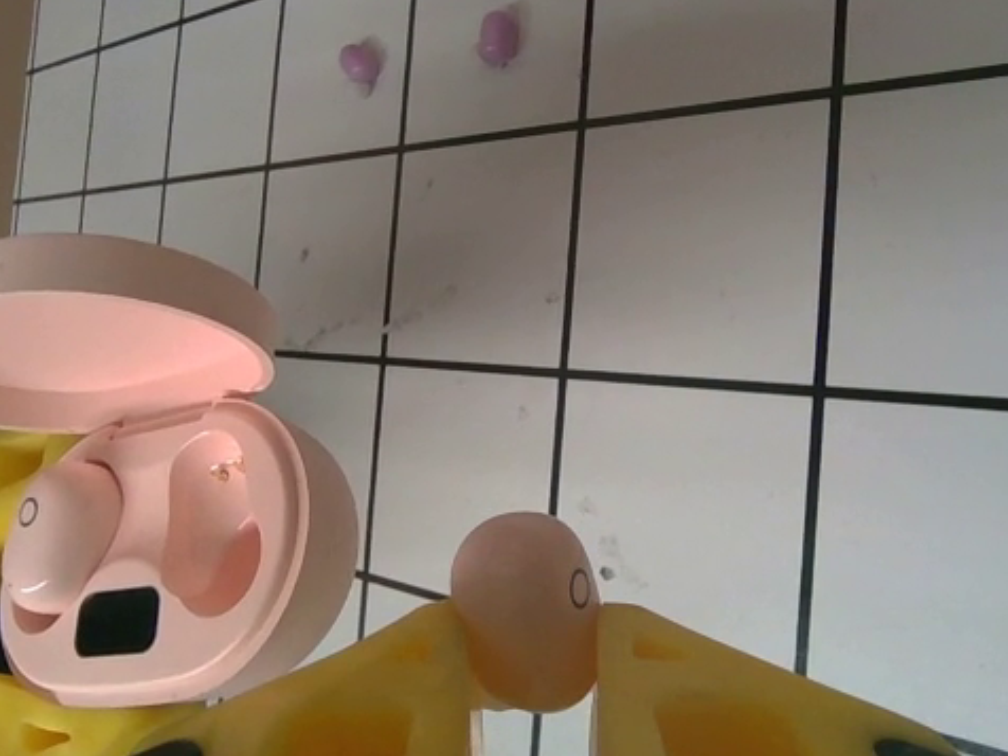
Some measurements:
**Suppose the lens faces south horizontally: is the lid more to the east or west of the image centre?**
East

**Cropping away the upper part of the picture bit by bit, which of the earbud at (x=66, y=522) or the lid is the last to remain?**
The earbud

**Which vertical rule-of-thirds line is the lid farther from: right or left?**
Right

